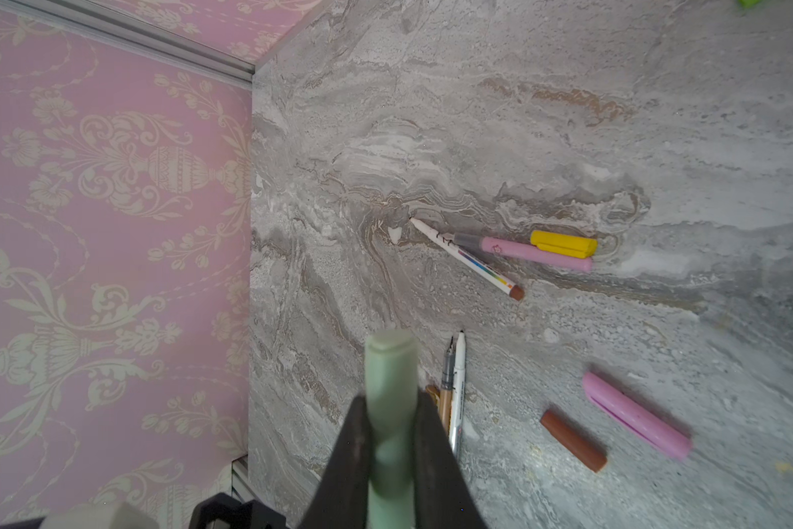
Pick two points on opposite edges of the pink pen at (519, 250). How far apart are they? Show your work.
Actual size ~ 11.0 cm
Edges: (452, 237), (592, 265)
Size in the image = sqrt((592 - 452)**2 + (265 - 237)**2) = 143 px
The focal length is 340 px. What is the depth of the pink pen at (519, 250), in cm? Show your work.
Distance = focal length * actual size / size in the image = 340 * 11.0 / 143 = 26.2 cm
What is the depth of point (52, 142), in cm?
50.5
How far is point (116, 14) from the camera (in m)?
0.548
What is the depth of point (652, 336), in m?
0.210
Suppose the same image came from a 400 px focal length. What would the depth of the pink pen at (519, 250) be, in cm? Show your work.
Distance = focal length * actual size / size in the image = 400 * 11.0 / 143 = 30.8 cm
